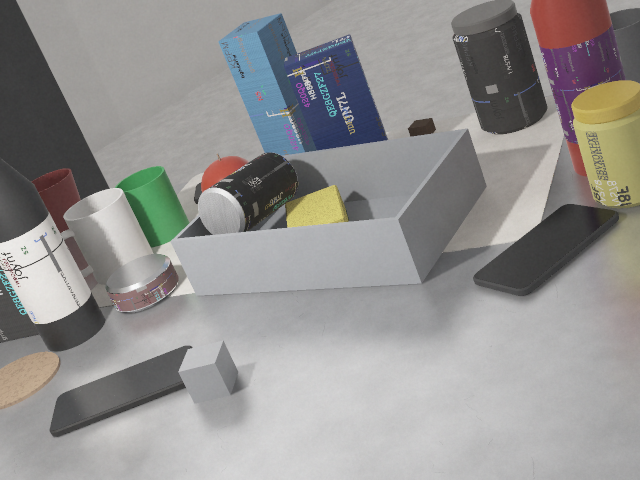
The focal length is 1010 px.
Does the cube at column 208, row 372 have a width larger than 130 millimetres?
no

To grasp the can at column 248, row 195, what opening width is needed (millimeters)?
65 millimetres

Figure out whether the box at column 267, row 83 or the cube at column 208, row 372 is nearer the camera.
the cube

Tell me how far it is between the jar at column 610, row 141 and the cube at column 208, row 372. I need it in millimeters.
442 millimetres

